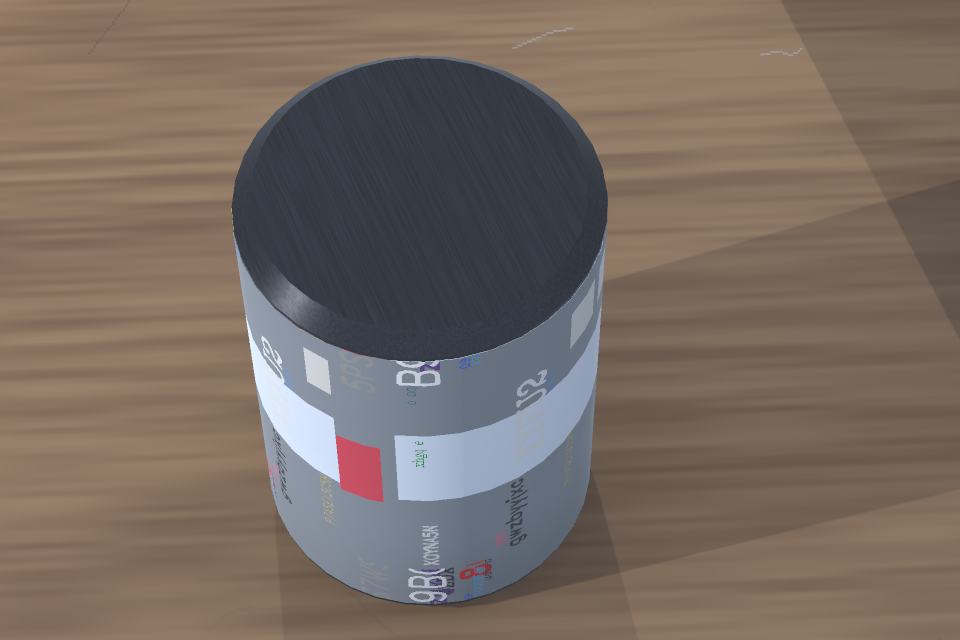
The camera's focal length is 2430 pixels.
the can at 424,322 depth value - 0.458 m
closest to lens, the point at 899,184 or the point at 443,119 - The point at 443,119
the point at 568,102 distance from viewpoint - 0.627 m
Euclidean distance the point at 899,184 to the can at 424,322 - 0.196 m
